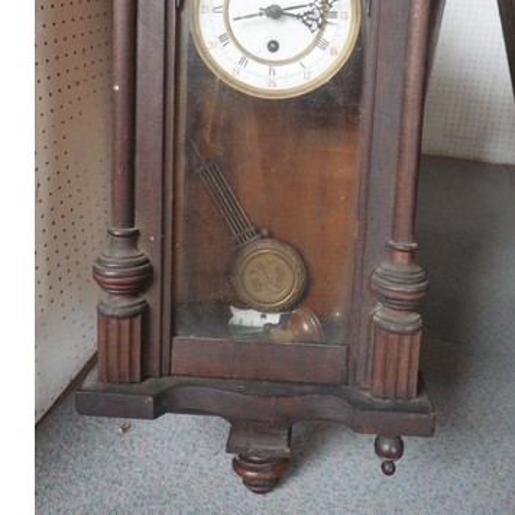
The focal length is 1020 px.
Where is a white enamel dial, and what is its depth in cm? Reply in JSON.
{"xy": [275, 9], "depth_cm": 97.8}
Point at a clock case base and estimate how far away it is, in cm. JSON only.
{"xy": [264, 414], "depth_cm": 101.1}
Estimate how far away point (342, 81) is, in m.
0.990
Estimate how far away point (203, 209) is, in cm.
101.9
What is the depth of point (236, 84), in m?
0.993
